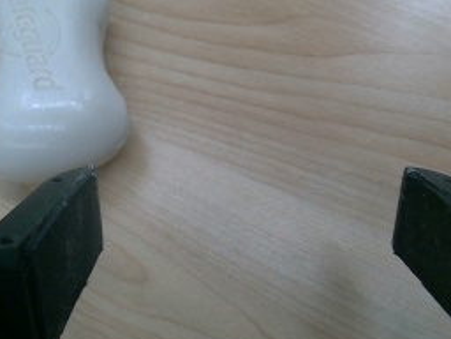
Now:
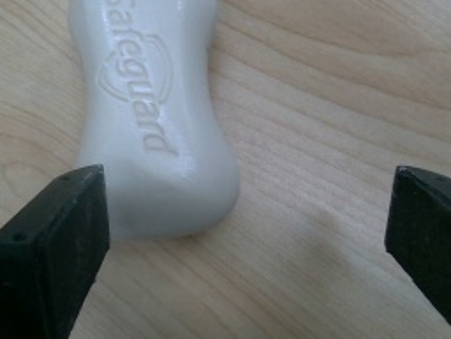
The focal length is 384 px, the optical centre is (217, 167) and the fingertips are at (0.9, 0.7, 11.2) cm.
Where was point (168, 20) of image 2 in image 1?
out of view
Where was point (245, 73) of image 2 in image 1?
[143, 52]
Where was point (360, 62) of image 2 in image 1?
[240, 32]
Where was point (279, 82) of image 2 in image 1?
[172, 54]
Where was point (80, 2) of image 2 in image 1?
out of view
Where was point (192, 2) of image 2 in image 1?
out of view
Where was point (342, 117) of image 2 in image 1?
[229, 73]
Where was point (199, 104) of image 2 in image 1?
[85, 57]
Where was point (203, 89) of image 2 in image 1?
[92, 50]
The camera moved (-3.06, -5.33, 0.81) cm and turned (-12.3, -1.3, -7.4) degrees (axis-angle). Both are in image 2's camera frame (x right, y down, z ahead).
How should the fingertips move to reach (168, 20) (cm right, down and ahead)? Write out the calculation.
Same point in image 1: out of view, so can't triangulate
Depth by eye ≈ 11.8 cm
Right of the camera = (x − centre x) × depth / focal length = (168 − 217) × 11.8 / 384 = -1.5 cm
Down from the camera = (y − centre y) × depth / focal length = (20 − 167) × 11.8 / 384 = -4.5 cm
Offset = (right, down, depth) − fingertips = (-1.5, -4.5, 11.8) − (0.9, 0.7, 11.2) = (-2.4, -5.2, 0.6) cm
Would closing now pinch that exact spot? no
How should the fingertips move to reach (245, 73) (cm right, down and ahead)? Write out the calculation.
Same point in image 1: (143, 52)
Lens distortion: small
Without the rotation = (143, 52) rotated by (12.3, 1.3, 7.4) degrees = (168, -54)
Shift in y = -54 − 73 = -127 px
Pixels from centre = -54 − 167 = -221 px
Depth = (focal length × move down − pixels from centre × move ahead) / shift = (384 × (-5.33) − (-221) × 0.81) / (-127) = (-2046.72 − (-179.01)) / (-127) = -1867.71 / (-127) = 14.7 cm
Right of the camera = (x − centre x) × depth / focal length = (245 − 217) × 14.7 / 384 = 1.1 cm
Down from the camera = (y − centre y) × depth / focal length = (73 − 167) × 14.7 / 384 = -3.6 cm
Offset = (right, down, depth) − fingertips = (1.1, -3.6, 14.7) − (0.9, 0.7, 11.2) = (0.2, -4.3, 3.5) cm
Would closing now pinch that exact spot? no
